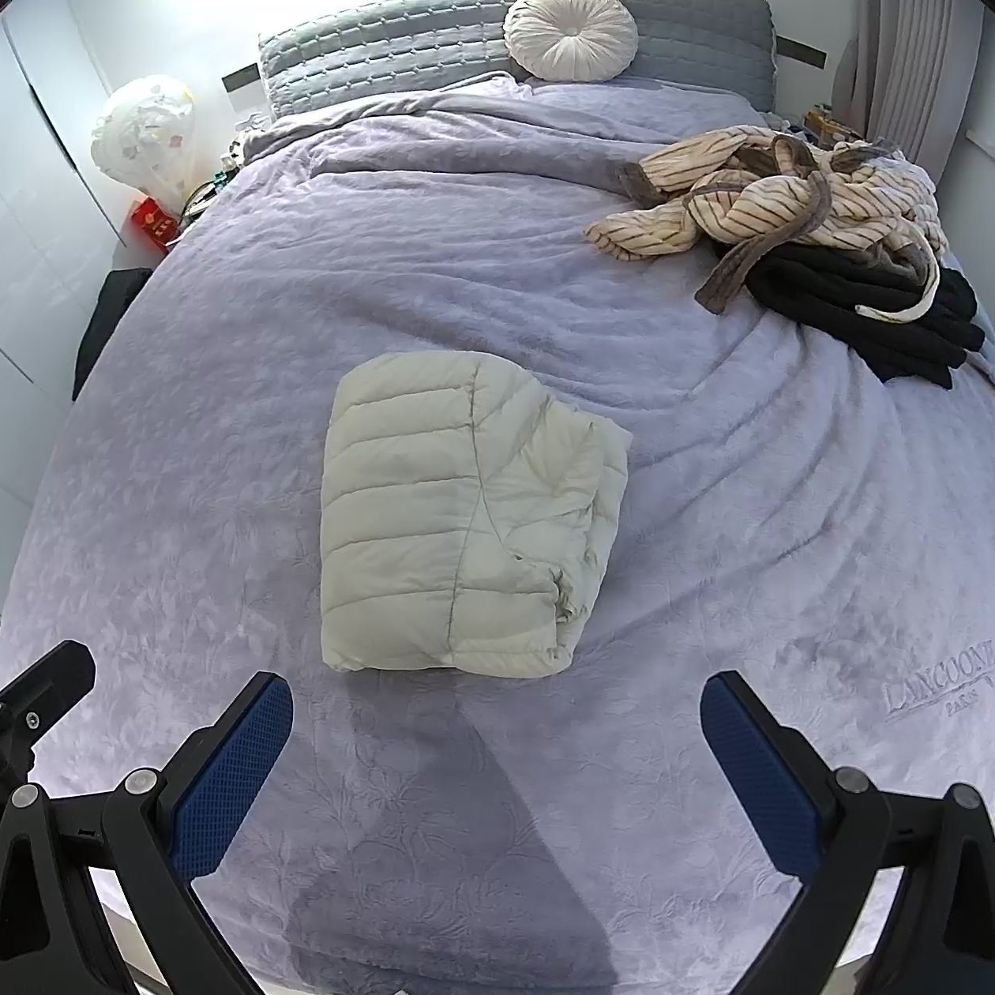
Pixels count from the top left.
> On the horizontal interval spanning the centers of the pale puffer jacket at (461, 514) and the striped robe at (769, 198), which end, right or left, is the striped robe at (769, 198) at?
right
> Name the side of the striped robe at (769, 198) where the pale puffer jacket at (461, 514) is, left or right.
left
